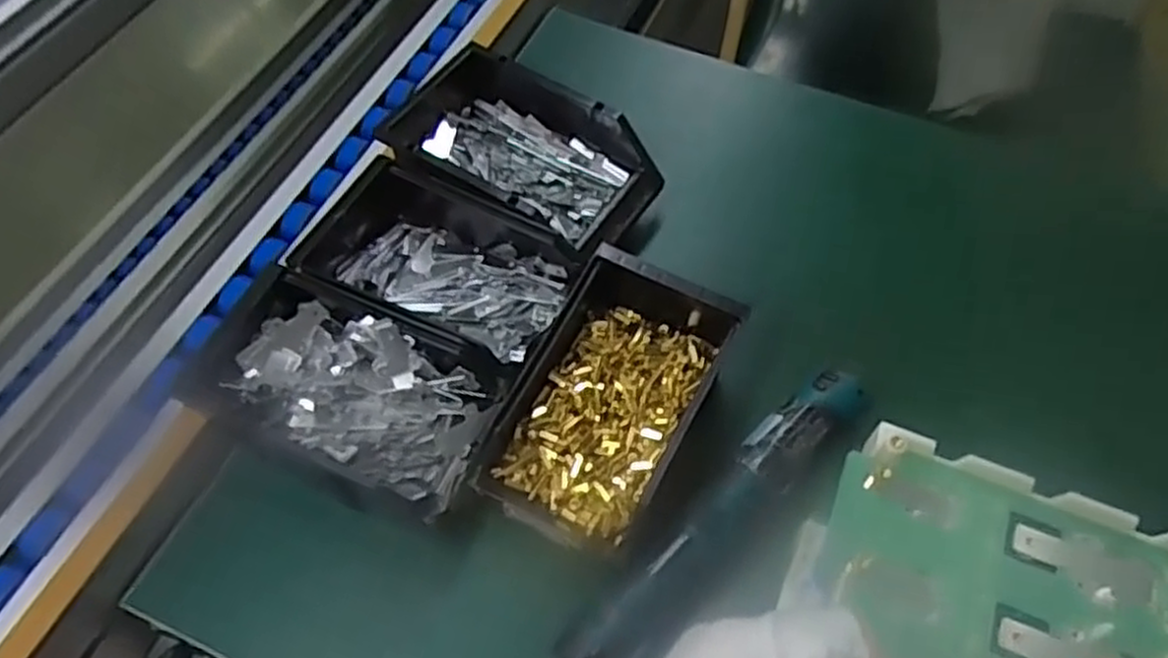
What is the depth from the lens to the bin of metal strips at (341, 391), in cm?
47.6
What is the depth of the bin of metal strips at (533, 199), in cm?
57.8
